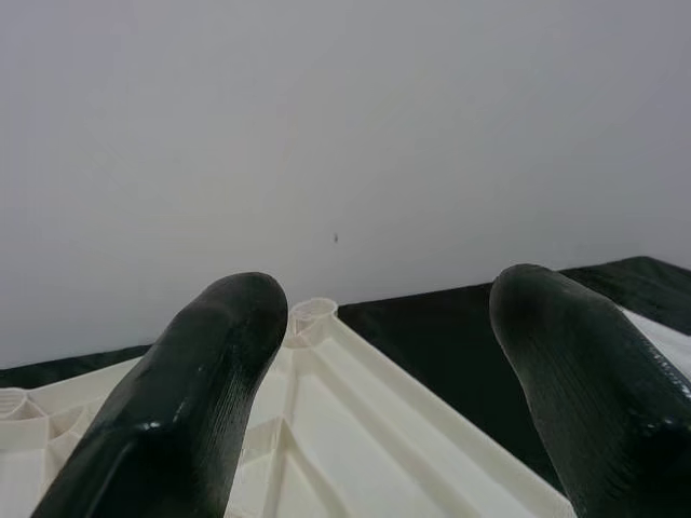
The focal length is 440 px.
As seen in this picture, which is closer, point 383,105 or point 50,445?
point 50,445

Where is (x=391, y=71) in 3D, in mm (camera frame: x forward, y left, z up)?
(494, -48, 209)

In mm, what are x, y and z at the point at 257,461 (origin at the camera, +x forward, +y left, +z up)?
(320, 67, -149)

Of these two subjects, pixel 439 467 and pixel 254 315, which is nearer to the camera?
pixel 254 315

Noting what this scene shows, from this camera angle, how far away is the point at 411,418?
0.372 meters

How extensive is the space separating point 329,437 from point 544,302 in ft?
0.989

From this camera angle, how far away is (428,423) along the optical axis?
36.4 centimetres

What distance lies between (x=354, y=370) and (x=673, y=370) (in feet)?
1.254

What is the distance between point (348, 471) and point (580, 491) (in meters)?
0.275

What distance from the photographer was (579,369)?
0.223 ft

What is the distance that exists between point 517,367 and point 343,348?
1.228 ft

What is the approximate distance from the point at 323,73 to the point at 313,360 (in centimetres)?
30.2

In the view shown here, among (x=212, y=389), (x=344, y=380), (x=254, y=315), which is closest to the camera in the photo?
(x=212, y=389)

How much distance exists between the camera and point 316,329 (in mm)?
478

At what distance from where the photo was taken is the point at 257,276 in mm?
97

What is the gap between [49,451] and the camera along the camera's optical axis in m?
0.331

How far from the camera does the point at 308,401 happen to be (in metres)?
0.391

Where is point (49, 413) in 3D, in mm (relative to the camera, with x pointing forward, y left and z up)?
(363, 249, -130)

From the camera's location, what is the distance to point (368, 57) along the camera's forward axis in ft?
1.572

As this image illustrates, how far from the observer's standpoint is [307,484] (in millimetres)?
302

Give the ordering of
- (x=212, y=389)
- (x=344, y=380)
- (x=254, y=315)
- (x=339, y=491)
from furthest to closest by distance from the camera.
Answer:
1. (x=344, y=380)
2. (x=339, y=491)
3. (x=254, y=315)
4. (x=212, y=389)

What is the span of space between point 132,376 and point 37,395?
40.8 centimetres
